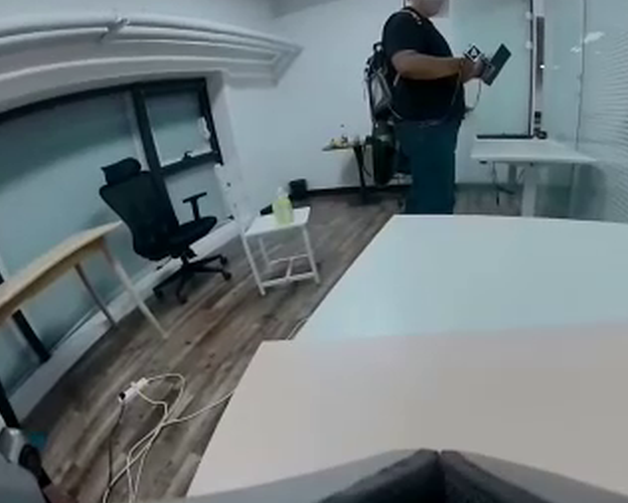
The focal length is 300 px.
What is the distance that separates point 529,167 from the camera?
119.2 centimetres

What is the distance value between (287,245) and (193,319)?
1.121 metres

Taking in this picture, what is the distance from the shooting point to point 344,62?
146.65 inches

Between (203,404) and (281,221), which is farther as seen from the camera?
(281,221)

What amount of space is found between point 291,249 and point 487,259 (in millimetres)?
2539

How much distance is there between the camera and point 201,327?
6.594 feet

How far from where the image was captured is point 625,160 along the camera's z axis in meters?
0.717

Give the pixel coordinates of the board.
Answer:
(597, 390)

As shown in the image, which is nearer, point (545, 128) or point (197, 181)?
point (545, 128)

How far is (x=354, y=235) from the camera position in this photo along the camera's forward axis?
9.367 feet

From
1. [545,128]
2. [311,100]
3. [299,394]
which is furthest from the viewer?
[311,100]

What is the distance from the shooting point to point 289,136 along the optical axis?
444.0 cm

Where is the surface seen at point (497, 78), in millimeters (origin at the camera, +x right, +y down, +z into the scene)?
(1862, -2085, 2820)

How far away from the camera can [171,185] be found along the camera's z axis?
10.896ft

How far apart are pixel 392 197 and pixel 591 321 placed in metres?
3.776

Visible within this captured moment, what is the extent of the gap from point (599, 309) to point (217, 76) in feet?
13.531

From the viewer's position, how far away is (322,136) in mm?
4212

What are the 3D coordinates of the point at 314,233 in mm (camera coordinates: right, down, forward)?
(6, -178, 3145)
